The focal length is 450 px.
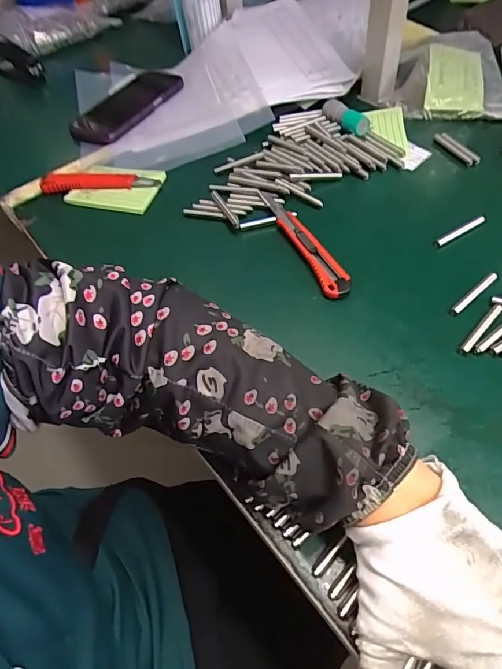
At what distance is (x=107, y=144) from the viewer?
570mm

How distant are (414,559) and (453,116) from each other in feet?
1.682

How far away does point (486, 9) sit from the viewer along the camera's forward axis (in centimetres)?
63.3

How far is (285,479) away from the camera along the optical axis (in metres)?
0.242

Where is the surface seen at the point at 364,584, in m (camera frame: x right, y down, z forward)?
(0.060, 0.132, 0.235)

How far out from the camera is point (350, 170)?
1.594ft

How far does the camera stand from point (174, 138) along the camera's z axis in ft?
1.802

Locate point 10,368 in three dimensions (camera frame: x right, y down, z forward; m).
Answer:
(-0.118, 0.017, 0.219)

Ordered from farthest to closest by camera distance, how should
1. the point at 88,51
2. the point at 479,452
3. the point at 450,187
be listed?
the point at 88,51 → the point at 450,187 → the point at 479,452

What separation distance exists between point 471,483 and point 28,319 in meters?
0.285

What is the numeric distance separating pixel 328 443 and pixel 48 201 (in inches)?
17.54

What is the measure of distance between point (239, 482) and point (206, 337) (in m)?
0.110

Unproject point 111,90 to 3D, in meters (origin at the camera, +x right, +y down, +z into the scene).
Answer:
(-0.209, -0.365, 0.667)

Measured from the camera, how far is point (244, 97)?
0.562m

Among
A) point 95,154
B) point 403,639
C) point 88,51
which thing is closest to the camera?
point 403,639

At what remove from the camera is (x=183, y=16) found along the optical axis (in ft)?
2.257

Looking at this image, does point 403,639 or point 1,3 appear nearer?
point 403,639

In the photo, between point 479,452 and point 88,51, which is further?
point 88,51

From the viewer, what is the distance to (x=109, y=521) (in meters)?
0.440

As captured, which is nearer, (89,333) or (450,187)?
(89,333)

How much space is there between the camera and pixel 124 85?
66.2 cm

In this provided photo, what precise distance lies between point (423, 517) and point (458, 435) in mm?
102

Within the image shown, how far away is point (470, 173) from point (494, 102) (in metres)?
0.122
